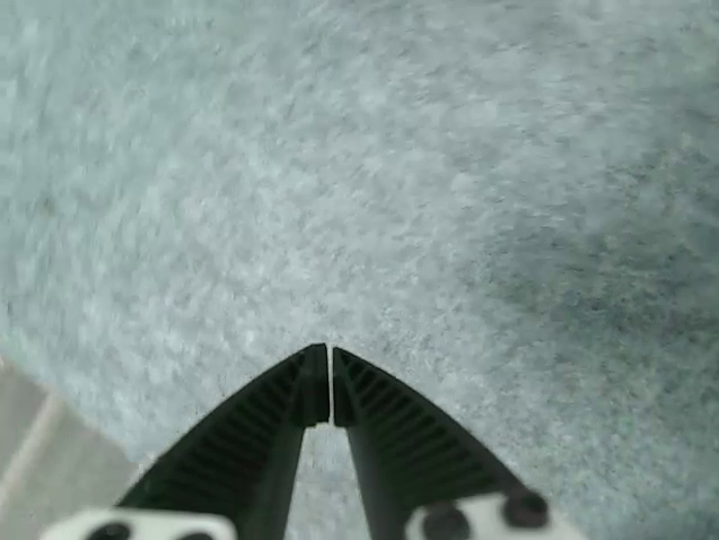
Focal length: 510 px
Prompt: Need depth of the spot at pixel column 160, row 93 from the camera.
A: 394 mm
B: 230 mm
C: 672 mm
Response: B

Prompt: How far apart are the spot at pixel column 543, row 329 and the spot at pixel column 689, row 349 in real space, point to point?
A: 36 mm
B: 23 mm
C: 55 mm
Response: C

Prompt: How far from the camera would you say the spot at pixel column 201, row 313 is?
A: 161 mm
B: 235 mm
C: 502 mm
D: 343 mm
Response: B

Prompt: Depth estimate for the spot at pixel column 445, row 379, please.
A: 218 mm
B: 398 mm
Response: A

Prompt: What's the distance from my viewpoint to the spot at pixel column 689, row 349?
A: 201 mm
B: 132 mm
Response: A

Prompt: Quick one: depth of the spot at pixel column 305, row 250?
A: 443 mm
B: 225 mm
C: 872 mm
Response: B

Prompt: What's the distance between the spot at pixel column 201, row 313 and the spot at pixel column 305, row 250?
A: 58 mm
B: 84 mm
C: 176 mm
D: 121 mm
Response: A

